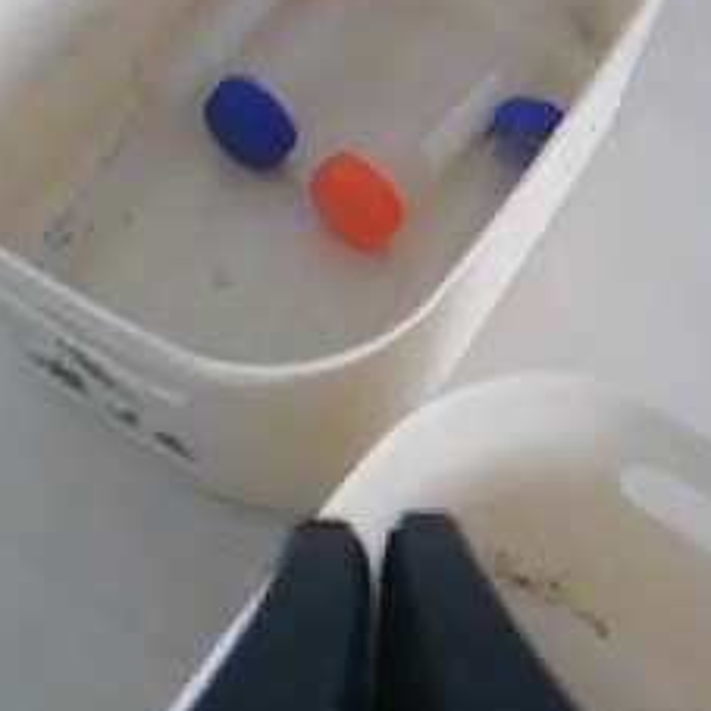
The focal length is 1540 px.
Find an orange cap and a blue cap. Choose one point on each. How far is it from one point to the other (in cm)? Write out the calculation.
Orange cap: at (364, 211), depth ≈ 53.7 cm
Blue cap: at (252, 126), depth ≈ 54.9 cm
Difference across the image ≈ 5.0 cm
Depth difference = 54.9 - 53.7 = 1.2 cm
Total distance = √(difference across the image² + depth difference²) = √(5.0² + 1.2²) = 5.1 cm
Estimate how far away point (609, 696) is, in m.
0.476
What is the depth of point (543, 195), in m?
0.476
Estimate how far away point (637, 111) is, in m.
0.584
